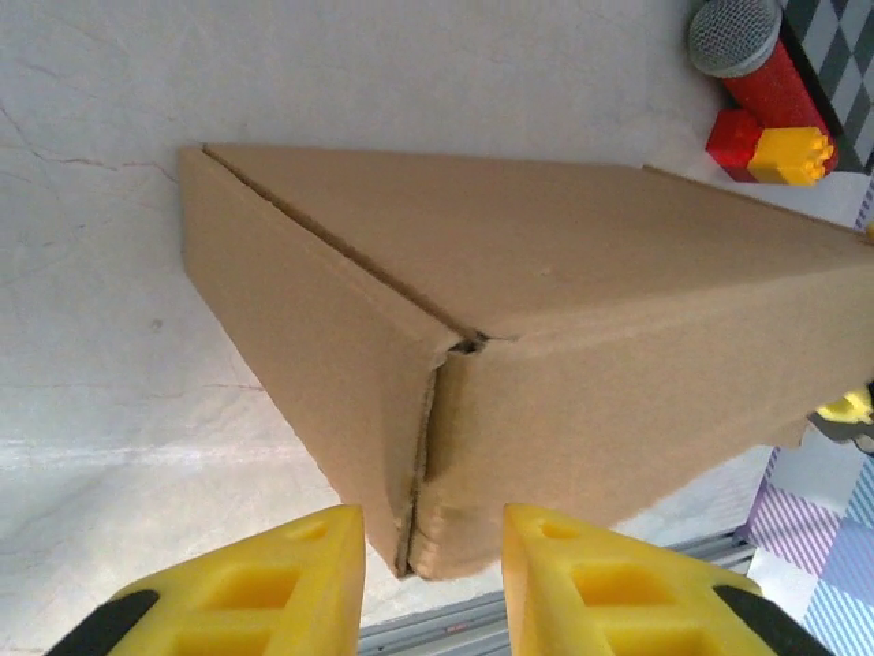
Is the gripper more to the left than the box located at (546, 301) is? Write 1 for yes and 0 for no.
1
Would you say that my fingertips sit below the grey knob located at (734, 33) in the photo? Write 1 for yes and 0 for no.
1
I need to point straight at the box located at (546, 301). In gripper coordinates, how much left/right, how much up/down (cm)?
right 2.2, up 3.2
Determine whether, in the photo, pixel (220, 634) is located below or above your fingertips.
below
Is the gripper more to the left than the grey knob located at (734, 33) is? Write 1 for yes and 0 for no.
1
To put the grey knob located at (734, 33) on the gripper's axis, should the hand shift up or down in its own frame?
up
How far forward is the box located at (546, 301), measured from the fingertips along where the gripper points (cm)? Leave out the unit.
2.7
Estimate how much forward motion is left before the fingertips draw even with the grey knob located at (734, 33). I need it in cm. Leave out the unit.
30.1
